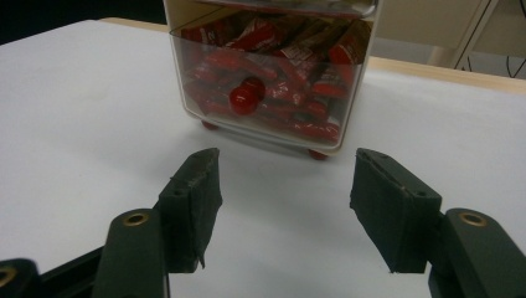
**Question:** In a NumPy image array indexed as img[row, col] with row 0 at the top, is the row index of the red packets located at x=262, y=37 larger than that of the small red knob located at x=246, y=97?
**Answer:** No.

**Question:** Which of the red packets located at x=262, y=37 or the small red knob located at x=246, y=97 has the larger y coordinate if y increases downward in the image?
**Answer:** The small red knob.

